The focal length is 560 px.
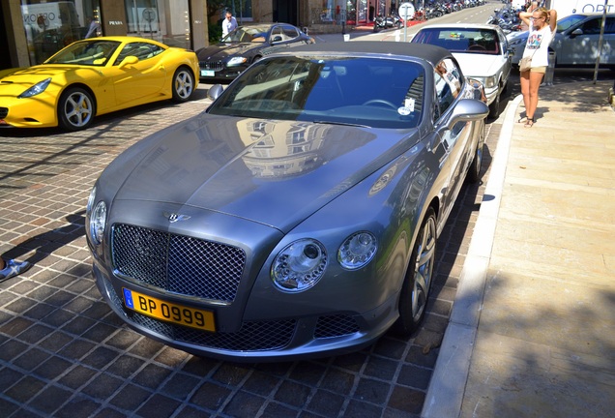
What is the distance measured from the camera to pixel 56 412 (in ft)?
9.25

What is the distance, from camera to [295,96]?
170 inches

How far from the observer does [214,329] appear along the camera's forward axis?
275 centimetres

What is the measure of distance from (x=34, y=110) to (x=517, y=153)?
702 centimetres

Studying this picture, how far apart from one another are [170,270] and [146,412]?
0.73 m

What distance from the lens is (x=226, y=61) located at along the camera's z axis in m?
13.6

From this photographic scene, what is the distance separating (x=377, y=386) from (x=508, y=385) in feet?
2.24

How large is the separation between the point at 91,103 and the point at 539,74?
723 centimetres

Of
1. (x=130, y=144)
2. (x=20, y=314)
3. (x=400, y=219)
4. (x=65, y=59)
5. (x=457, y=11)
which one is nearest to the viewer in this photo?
(x=400, y=219)

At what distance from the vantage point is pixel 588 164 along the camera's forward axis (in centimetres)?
703

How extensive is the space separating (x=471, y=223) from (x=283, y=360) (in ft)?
10.1

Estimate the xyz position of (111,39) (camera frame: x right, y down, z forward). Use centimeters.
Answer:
(-366, -317, 1040)

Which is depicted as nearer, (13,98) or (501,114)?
(13,98)

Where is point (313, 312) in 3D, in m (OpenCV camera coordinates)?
(0.03, 0.50, 2.71)

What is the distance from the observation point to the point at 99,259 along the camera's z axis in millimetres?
3152

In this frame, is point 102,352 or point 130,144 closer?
point 102,352

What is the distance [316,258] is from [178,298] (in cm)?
72

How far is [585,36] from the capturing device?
14.9 m

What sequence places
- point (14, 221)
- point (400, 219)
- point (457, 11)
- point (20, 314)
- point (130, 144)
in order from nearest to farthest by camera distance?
point (400, 219) < point (20, 314) < point (14, 221) < point (130, 144) < point (457, 11)

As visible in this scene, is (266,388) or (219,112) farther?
(219,112)

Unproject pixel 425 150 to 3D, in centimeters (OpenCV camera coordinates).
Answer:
(78, -38, 366)

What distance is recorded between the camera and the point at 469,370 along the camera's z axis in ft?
10.0

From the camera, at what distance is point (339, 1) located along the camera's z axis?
132ft
